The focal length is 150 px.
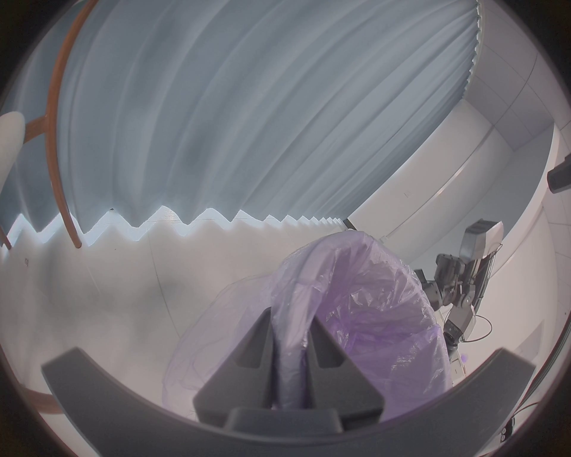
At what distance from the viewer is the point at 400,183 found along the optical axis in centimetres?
160.6

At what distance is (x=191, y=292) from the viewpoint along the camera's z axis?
0.427 meters

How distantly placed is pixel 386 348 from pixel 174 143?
2.070ft

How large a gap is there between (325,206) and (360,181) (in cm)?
39.4

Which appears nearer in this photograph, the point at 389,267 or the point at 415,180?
the point at 389,267

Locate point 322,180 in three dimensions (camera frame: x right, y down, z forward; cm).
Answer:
(22.9, -29.8, 91.0)

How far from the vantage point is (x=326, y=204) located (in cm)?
127.5

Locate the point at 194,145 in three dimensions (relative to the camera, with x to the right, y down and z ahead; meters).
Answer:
(-0.271, -0.248, 0.384)

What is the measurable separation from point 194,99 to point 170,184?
297 millimetres

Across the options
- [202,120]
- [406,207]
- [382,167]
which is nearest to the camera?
[202,120]

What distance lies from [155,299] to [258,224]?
0.655m

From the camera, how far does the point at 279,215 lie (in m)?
0.961

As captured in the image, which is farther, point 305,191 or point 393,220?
point 393,220

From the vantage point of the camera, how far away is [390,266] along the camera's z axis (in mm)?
165

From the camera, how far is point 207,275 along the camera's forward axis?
0.503 m

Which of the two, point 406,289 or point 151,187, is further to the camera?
point 151,187

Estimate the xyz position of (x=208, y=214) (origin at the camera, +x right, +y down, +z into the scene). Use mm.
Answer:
(-360, -70, 679)

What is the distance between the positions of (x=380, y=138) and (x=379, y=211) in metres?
1.231

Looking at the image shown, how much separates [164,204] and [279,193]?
0.533 meters

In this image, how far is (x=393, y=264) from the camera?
165 mm

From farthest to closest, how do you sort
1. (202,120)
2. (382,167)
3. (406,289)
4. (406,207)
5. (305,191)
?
(406,207)
(382,167)
(305,191)
(202,120)
(406,289)

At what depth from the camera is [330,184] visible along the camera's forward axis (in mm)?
1005

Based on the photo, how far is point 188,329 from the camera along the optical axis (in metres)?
0.350
